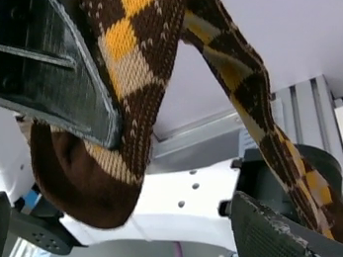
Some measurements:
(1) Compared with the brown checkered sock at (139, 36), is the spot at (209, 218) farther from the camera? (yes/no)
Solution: Yes.
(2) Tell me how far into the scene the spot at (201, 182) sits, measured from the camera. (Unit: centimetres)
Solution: 33.0 cm.
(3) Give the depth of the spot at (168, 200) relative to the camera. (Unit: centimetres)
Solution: 33.4 cm.
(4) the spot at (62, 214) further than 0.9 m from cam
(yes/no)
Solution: No.
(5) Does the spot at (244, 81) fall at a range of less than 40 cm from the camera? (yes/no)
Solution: Yes.
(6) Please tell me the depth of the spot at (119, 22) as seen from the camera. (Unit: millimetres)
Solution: 125 mm.
